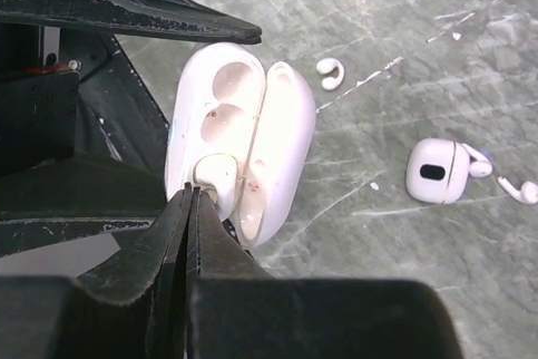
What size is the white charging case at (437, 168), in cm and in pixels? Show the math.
Actual span ~ 5.3 cm
Endpoints: (433, 202), (442, 139)
Span in the image = sqrt((442 - 433)**2 + (202 - 139)**2) = 64 px
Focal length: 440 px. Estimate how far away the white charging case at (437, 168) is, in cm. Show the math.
Depth = focal length * actual span / span in the image = 440 * 5.3 / 64 = 36.4 cm
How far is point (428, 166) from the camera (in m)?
0.36
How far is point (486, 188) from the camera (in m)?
0.37
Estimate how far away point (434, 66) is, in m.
0.37
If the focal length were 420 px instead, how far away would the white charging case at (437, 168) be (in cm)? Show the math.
Depth = focal length * actual span / span in the image = 420 * 5.3 / 64 = 34.8 cm
